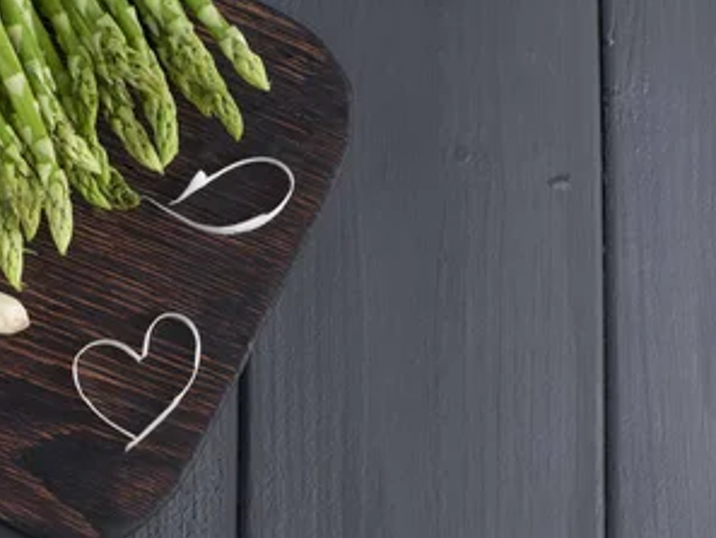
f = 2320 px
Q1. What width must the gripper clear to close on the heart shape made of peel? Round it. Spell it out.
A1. Five centimetres

